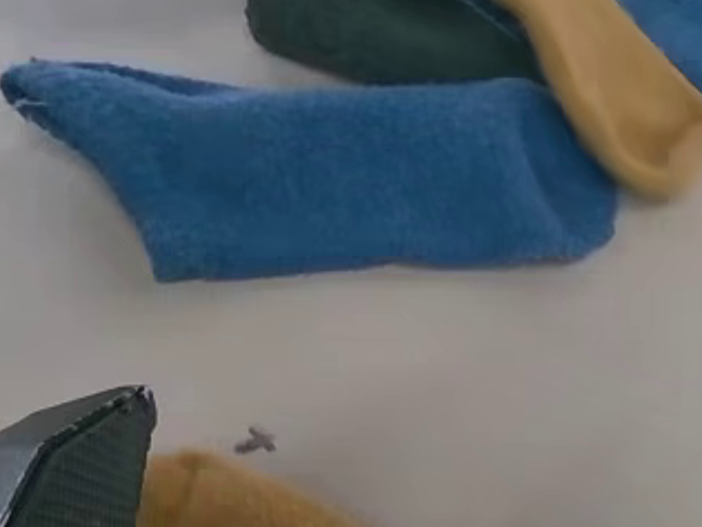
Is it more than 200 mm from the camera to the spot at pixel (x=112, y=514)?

no

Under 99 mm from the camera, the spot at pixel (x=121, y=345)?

no

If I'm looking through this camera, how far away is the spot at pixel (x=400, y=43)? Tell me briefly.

290 mm.

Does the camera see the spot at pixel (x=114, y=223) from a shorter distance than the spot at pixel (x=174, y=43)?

yes

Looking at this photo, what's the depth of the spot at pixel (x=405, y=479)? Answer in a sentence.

It's 186 mm away.

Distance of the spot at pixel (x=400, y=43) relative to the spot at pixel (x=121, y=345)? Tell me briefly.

Straight line: 144 mm.

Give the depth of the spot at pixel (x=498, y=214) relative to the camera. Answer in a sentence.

The camera is 242 mm from the spot at pixel (x=498, y=214).

